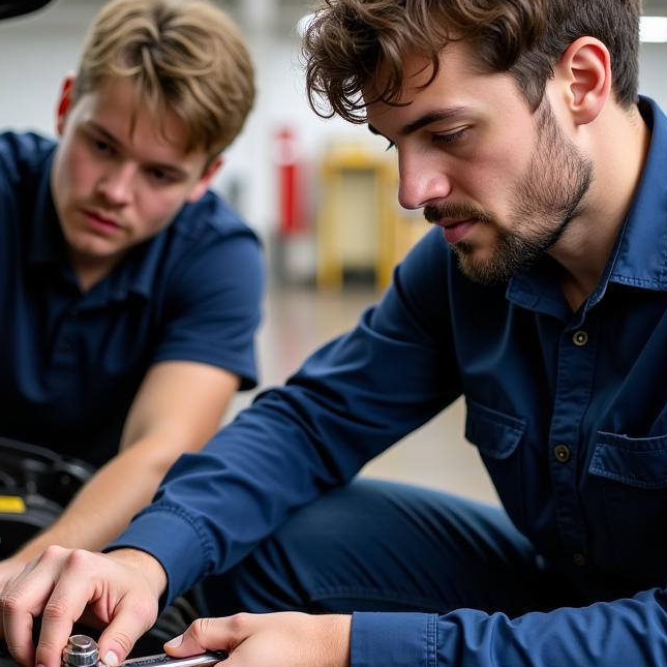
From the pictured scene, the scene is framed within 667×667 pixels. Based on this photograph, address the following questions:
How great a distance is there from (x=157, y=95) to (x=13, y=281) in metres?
0.46

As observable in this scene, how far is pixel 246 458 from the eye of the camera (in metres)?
1.46

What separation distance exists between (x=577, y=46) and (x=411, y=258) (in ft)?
1.50

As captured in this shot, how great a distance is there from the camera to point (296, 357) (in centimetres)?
694

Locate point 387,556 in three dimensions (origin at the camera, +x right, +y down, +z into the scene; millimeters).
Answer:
(69, 284, 1518)

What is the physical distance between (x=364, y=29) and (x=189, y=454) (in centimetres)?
55

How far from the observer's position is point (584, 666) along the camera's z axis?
3.34 feet

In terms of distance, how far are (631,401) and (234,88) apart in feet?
2.86

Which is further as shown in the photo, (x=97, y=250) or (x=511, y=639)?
(x=97, y=250)

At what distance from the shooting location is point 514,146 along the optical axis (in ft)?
3.94

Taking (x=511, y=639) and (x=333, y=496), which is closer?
(x=511, y=639)

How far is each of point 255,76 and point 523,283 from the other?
0.82m

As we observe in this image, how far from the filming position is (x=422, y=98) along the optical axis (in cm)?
119

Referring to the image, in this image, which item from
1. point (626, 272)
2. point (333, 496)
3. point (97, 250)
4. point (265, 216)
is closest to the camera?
point (626, 272)

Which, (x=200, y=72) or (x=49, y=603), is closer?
(x=49, y=603)

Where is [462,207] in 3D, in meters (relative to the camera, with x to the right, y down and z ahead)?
(0.13, -0.13, 1.23)

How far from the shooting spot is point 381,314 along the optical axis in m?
1.62

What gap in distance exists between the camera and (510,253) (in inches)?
49.5

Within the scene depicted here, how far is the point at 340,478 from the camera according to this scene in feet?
5.23

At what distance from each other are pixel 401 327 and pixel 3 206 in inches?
31.5

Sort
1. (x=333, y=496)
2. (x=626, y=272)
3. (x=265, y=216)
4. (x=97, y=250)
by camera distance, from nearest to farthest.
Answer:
(x=626, y=272)
(x=333, y=496)
(x=97, y=250)
(x=265, y=216)

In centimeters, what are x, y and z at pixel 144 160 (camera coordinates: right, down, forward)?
(-28, -25, 177)

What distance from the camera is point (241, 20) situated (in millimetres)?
14105
